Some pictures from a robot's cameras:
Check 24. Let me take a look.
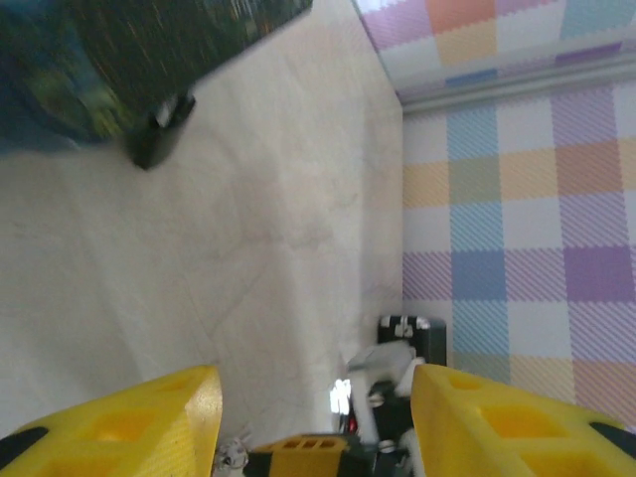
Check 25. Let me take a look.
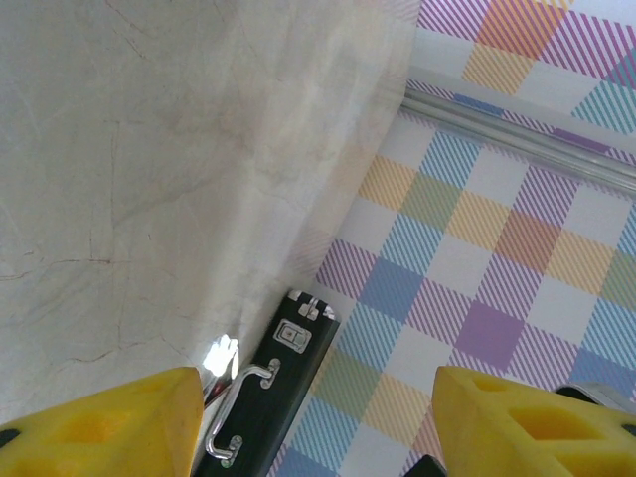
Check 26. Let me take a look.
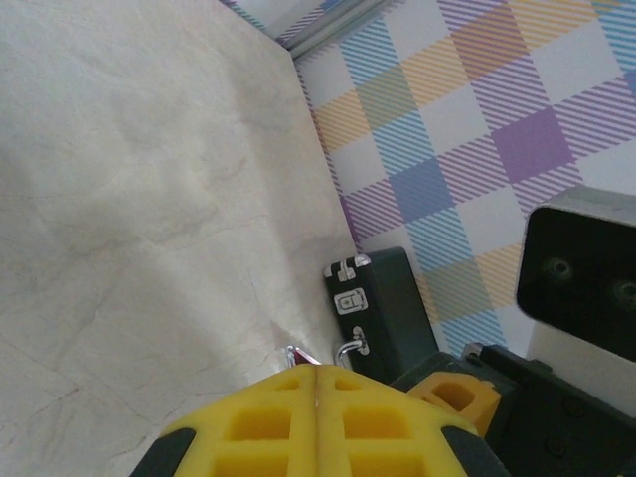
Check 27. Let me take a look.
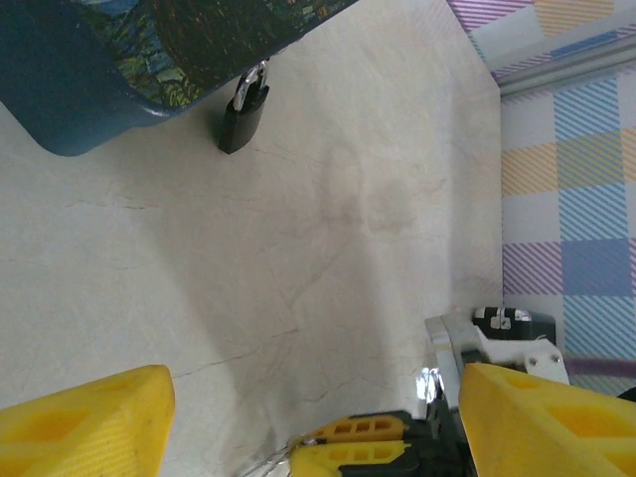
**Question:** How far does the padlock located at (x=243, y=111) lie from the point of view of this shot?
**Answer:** 19.0 cm.

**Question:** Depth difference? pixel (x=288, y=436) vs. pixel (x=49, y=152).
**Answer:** 8.9 cm.

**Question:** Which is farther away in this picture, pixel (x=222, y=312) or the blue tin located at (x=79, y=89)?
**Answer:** Pixel (x=222, y=312).

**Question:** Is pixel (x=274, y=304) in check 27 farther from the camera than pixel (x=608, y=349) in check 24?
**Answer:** No.

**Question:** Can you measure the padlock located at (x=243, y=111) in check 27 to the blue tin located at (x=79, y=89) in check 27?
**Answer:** 8.8 cm.

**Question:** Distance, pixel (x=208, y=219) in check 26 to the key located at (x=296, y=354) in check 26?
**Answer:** 16.1 cm.

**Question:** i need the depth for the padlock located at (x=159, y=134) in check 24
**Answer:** 16.6 cm.

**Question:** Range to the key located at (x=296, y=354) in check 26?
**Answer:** 39.8 cm.

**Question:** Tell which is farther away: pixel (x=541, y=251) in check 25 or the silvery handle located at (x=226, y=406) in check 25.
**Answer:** Pixel (x=541, y=251) in check 25.

